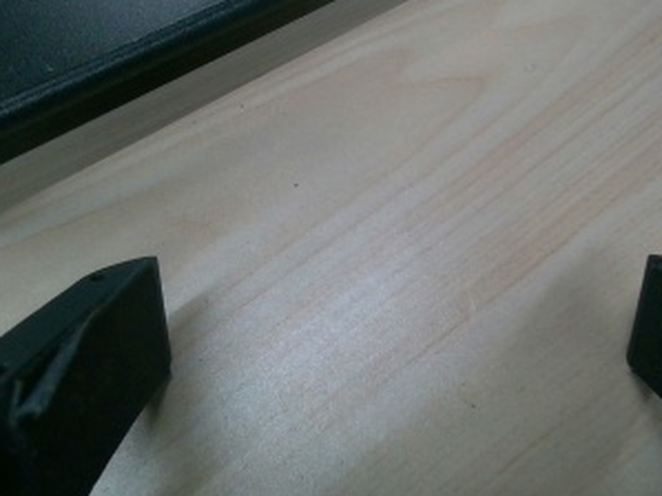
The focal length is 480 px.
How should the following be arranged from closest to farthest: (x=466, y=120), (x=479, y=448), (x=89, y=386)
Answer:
(x=89, y=386) < (x=479, y=448) < (x=466, y=120)

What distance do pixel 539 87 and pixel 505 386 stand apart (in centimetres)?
11.1

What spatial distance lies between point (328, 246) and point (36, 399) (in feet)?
0.296

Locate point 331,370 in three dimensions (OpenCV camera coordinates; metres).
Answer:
(0.000, 0.033, 0.128)

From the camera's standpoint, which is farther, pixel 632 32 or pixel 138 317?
pixel 632 32

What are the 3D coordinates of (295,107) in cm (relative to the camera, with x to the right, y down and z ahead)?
(-1.3, -5.0, 17.2)

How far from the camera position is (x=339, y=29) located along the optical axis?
0.192 m

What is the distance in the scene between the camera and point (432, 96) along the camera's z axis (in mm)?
172

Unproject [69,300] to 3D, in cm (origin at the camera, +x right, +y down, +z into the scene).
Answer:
(-4.5, 0.9, 8.4)

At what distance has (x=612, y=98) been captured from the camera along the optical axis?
16.8 centimetres

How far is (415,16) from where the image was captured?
0.193m

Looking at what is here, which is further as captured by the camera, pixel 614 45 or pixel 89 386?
pixel 614 45

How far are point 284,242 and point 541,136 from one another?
95 millimetres

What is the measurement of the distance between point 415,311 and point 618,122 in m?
0.102

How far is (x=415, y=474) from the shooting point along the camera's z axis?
0.381ft

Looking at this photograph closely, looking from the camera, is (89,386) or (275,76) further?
(275,76)

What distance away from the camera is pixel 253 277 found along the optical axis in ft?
0.465

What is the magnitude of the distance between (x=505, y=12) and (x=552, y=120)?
6.0 centimetres

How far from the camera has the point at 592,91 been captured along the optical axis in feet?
0.557

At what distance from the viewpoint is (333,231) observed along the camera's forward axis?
0.484ft

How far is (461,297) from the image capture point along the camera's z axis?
136 mm

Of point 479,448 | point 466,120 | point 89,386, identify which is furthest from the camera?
point 466,120
